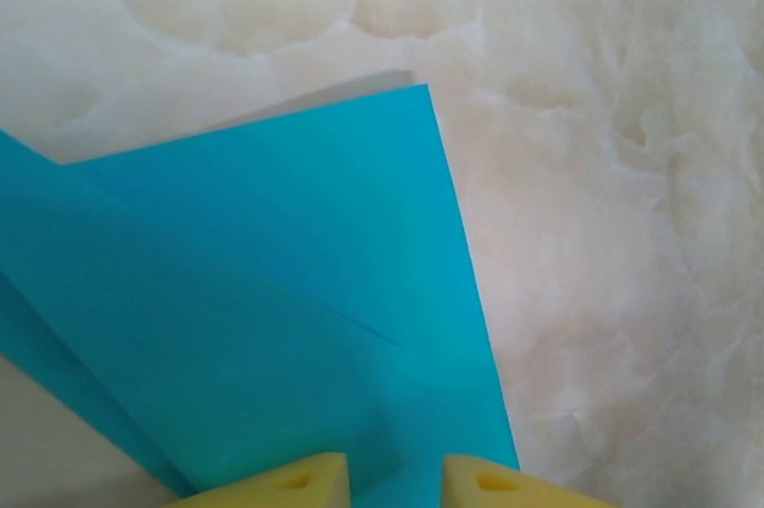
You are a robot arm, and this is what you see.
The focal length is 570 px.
Question: what's the side-to-side gap from the fingers to the paper located at (247,297)
Roughly is fine. Tell me briefly.
Answer: Around 2 cm left.

Question: Measure how far the paper located at (247,297) sits above or below the gripper's centerline in the wrist view. Roughly is fine. Tell me briefly.
Answer: 3 cm up in the tool frame.

